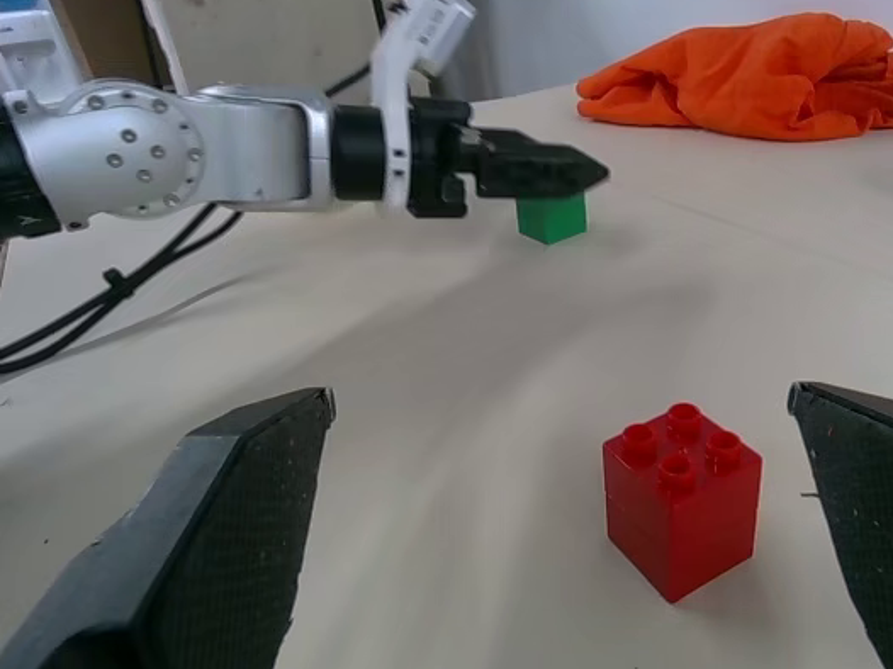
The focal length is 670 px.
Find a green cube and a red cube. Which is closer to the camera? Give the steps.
Green cube: pixel (545, 219), depth: about 40.1 cm
Red cube: pixel (681, 474), depth: about 16.9 cm
Depths: 16.9 < 40.1
Closer to the camera: red cube
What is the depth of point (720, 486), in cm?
17.3
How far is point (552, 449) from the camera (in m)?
0.246
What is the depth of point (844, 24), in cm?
56.4
